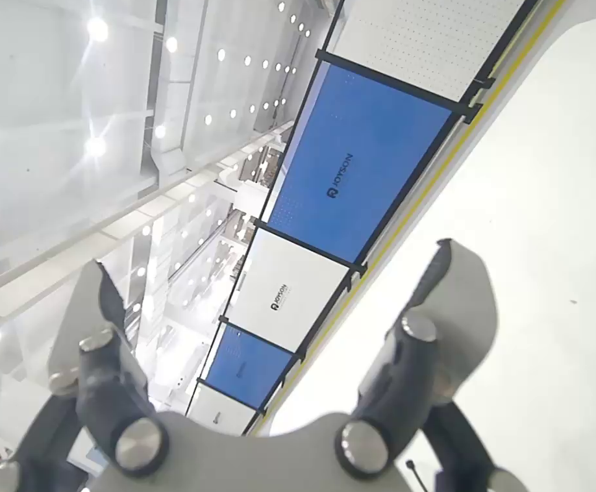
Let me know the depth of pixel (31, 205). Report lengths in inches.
Approximately 170.3 in.
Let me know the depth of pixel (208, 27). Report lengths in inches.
Approximately 209.4 in.
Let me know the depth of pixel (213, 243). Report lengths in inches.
Approximately 311.7 in.
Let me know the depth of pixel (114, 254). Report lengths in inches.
Approximately 249.6 in.
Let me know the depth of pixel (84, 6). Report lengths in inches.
Approximately 123.1 in.
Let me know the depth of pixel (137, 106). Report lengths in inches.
Approximately 195.4 in.
